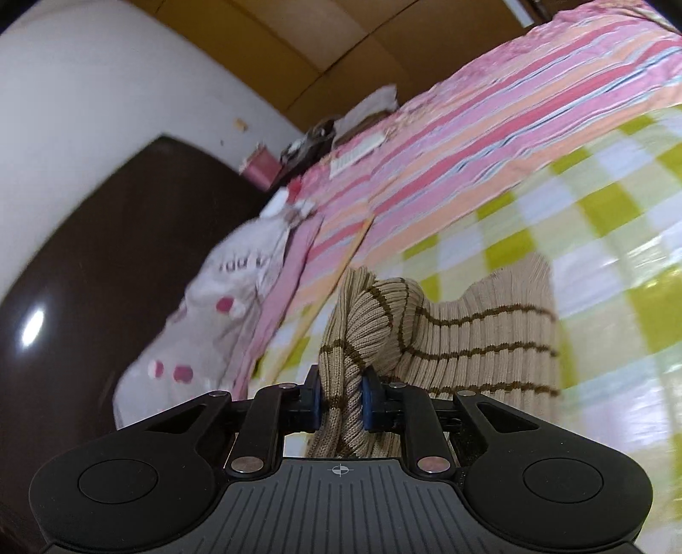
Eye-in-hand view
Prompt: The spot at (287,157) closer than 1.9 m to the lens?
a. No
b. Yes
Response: b. Yes

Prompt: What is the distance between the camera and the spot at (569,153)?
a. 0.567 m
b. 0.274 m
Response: b. 0.274 m

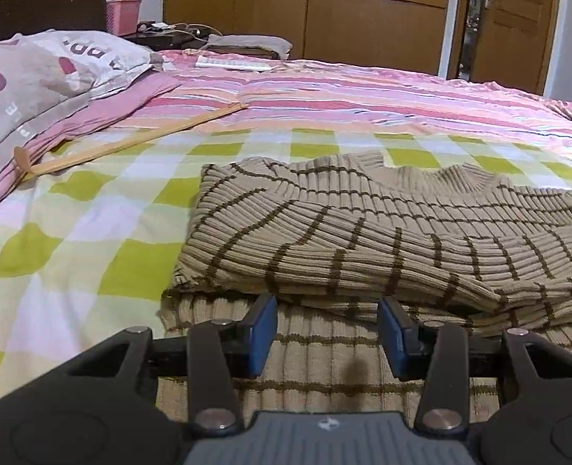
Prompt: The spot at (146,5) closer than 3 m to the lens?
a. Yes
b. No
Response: a. Yes

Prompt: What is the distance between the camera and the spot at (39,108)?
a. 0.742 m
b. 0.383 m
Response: b. 0.383 m

